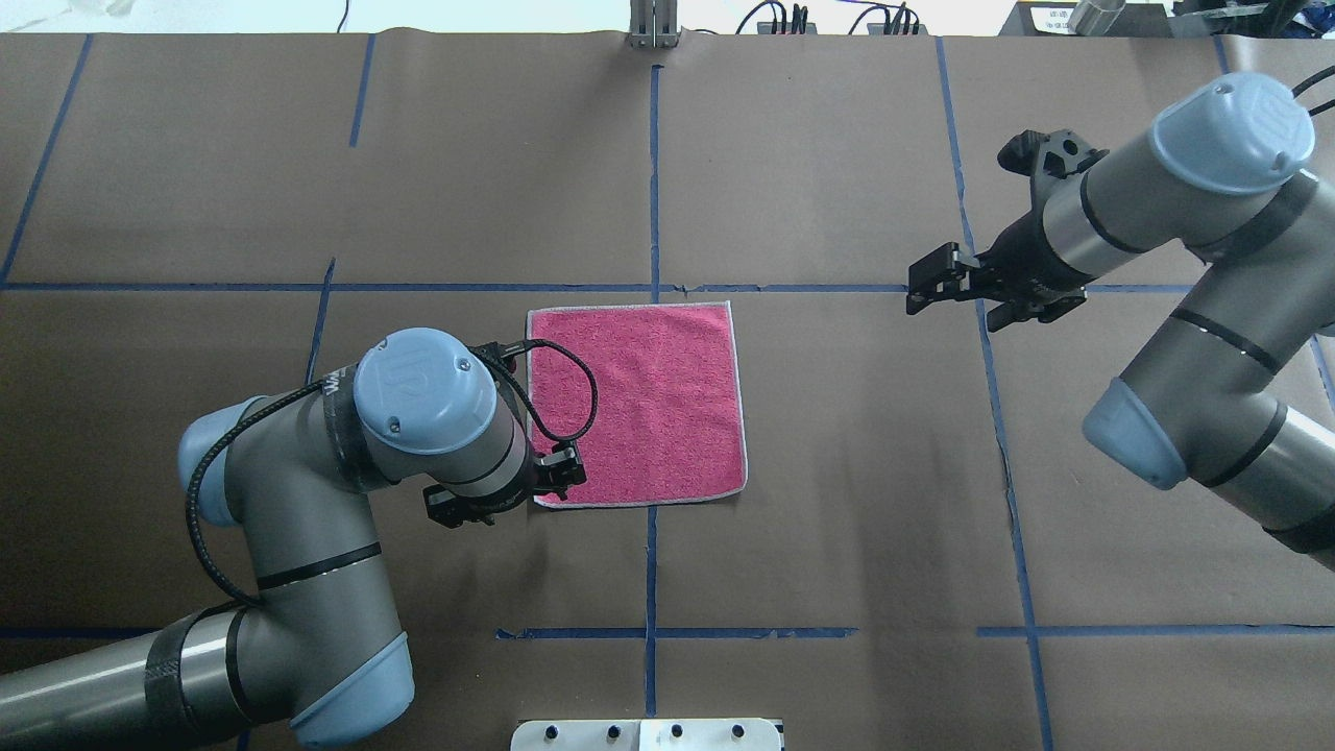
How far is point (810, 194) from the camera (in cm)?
94.4
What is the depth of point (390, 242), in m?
0.916
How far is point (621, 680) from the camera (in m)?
0.738
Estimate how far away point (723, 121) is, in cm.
98.4
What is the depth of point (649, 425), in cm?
82.9
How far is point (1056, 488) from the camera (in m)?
0.814
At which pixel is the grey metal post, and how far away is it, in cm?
(654, 24), 99.2 cm
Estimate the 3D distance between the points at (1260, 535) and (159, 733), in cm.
101.3
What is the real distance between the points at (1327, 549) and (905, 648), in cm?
47.8
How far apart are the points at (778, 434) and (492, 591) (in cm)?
35.5
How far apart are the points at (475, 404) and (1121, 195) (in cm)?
50.3
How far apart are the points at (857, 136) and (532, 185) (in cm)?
43.9
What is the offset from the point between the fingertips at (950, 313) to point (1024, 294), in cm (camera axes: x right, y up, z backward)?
1.3, 0.5, 12.7
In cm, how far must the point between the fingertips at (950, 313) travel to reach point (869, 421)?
16.5
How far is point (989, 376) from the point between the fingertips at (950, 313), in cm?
16.6
